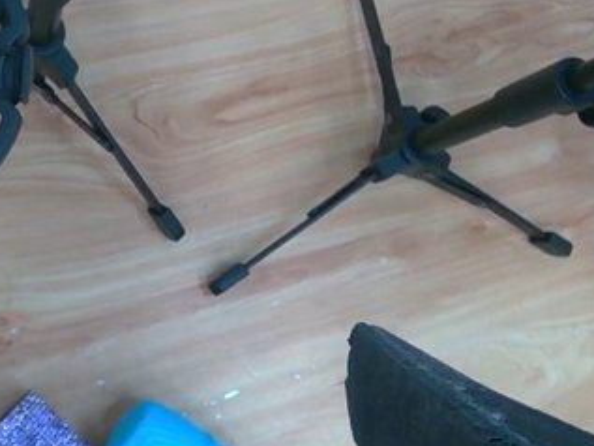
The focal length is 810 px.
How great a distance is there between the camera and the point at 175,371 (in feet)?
1.38

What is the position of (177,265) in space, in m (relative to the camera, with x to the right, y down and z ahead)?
(-0.065, 0.022, 0.428)

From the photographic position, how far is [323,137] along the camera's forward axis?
1.543ft

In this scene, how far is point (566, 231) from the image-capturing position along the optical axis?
1.716 ft

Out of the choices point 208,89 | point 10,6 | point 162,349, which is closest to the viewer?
point 10,6

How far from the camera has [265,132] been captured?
45.7 centimetres

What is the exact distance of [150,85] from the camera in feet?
1.43

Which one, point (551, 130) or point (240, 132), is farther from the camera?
point (551, 130)

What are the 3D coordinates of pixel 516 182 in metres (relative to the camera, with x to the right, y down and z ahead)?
(0.124, -0.023, 0.514)

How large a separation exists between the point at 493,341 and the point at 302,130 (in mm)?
163

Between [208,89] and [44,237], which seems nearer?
[44,237]

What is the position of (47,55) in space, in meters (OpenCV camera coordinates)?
(-0.109, -0.074, 0.343)

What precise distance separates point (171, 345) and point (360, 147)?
15.7 cm

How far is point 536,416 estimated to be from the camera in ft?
0.36

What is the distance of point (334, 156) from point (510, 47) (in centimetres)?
13.6

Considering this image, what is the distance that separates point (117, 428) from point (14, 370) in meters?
0.06

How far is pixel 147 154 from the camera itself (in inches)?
16.91

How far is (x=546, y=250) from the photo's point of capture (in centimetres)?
50.9

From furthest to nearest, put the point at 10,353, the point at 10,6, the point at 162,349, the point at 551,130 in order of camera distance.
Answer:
the point at 551,130, the point at 162,349, the point at 10,353, the point at 10,6

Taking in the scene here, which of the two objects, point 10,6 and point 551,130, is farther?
point 551,130

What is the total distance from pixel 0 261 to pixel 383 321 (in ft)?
0.70

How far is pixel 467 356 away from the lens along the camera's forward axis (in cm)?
48.6
